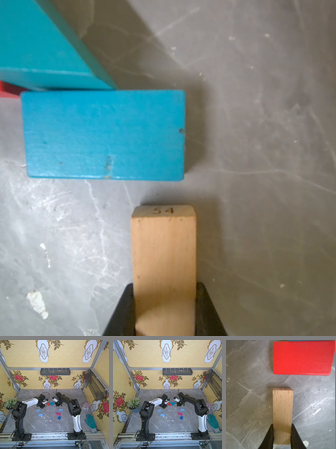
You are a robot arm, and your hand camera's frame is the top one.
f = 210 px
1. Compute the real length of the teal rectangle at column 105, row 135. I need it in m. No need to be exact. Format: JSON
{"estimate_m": 0.06}
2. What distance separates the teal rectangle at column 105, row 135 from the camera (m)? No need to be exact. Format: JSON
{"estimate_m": 0.07}
